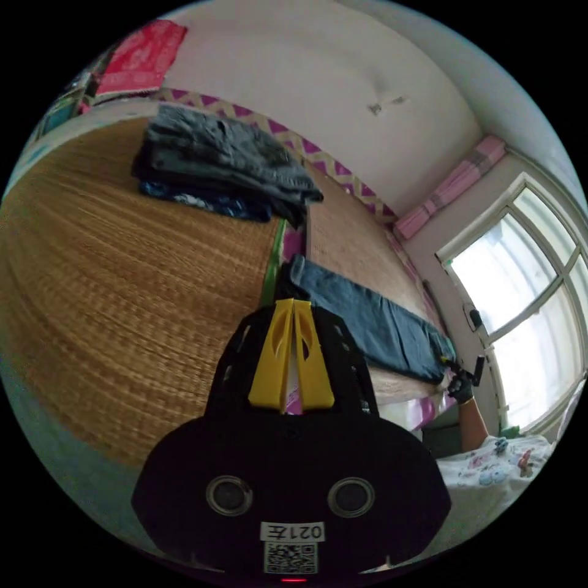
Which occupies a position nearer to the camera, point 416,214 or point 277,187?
point 277,187

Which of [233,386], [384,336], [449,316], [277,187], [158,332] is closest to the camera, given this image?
[233,386]

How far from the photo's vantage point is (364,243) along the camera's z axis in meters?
0.80

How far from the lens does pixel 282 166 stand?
0.30 metres

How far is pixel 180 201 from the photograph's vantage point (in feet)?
0.78

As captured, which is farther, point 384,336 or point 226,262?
point 384,336

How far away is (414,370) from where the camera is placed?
0.43 metres

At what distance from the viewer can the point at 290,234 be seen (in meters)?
0.43

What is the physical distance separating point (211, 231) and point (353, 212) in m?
1.13

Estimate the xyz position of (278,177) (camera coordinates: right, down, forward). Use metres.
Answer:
(-0.037, -0.243, 0.295)

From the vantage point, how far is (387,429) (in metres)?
0.04

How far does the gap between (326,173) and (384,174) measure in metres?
0.76

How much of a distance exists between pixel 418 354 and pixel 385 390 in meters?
0.30

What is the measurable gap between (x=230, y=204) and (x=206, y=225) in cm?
6.4

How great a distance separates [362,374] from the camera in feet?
0.23

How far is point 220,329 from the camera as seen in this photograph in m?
0.19

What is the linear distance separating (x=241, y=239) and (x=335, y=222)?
533 mm

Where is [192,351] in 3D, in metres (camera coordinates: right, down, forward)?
(-0.110, 0.055, 0.156)

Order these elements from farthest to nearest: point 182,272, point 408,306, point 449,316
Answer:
point 449,316, point 408,306, point 182,272

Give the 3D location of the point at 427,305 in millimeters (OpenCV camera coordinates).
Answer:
(999, 51, 1097)

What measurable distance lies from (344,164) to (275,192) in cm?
193.2

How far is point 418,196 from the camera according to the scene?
1.73 metres

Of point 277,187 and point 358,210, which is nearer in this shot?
point 277,187
